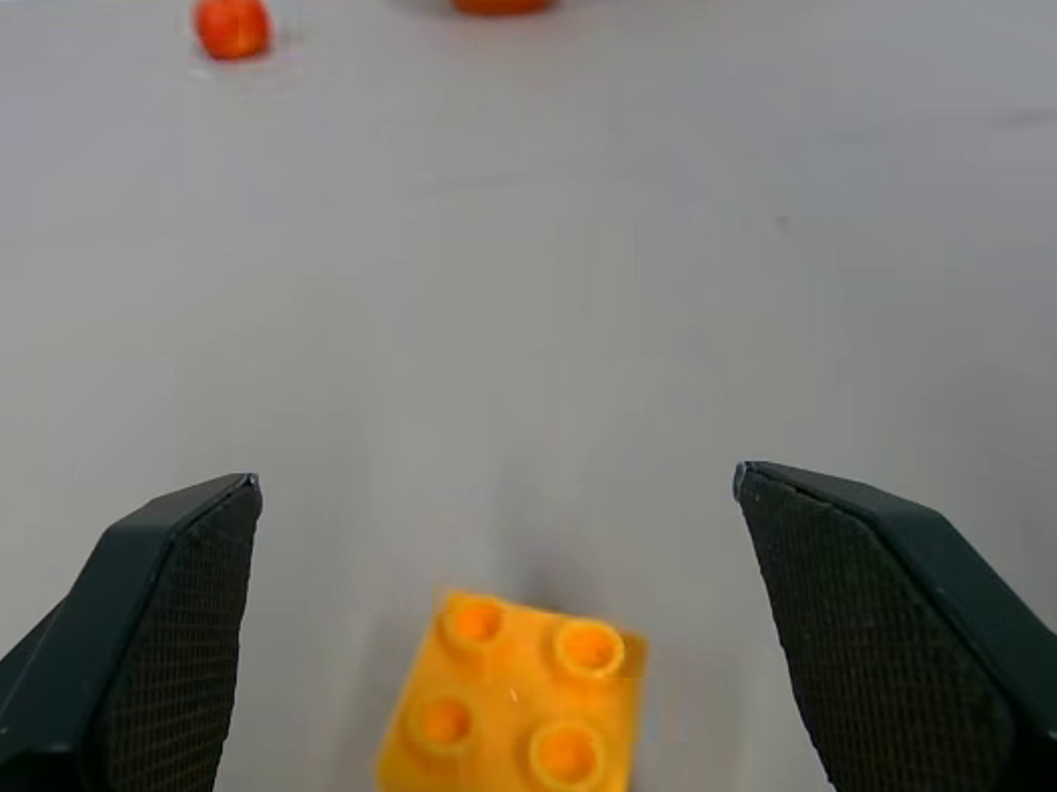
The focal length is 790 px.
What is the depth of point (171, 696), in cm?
6.9
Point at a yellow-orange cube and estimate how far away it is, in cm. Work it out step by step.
Pixel: (516, 784)
Opposite edges: (385, 736), (626, 790)
Span in pixels = sqrt((626 - 385)^2 + (790 - 736)^2) = 247 px
True span ≈ 3.6 cm
Distance from the camera = focal length * true span / span in pixels = 790 * 3.6 / 247 = 11.5 cm
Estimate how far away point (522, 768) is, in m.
0.114
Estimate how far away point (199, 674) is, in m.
0.076
